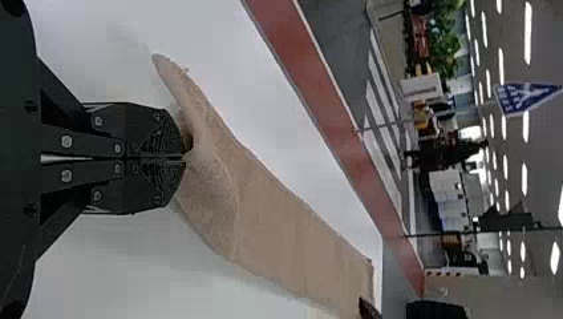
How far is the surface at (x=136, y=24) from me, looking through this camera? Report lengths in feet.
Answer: ~1.1 feet
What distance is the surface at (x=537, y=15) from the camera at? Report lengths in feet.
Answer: ~15.8 feet
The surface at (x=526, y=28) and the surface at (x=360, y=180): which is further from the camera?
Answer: the surface at (x=526, y=28)
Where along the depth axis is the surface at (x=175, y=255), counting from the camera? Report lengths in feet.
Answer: ~1.1 feet
